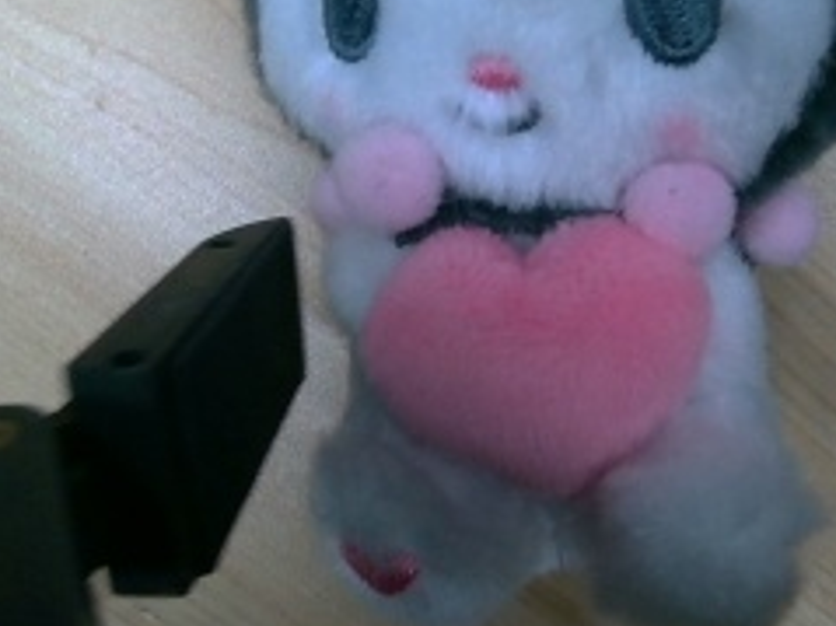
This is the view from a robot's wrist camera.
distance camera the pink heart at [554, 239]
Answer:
Maybe 7cm.
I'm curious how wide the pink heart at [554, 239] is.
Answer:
3cm, roughly.
